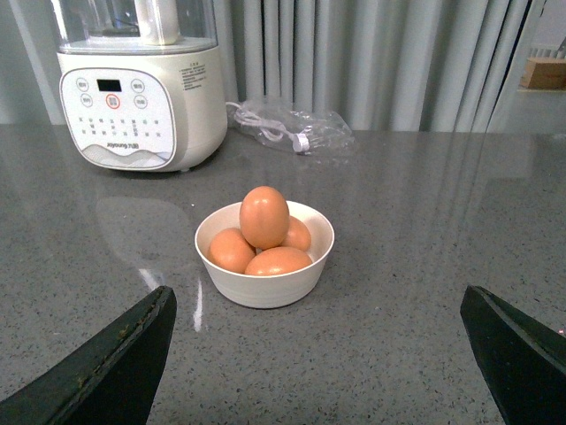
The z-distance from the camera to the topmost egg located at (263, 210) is 11.1 in.
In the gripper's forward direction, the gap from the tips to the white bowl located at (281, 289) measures 5.1 in.
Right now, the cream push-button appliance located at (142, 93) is 16.4 in from the gripper tips.
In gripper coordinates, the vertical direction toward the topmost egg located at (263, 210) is down.
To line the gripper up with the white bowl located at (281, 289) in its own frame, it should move 0.4 in to the left and 4.5 in down.
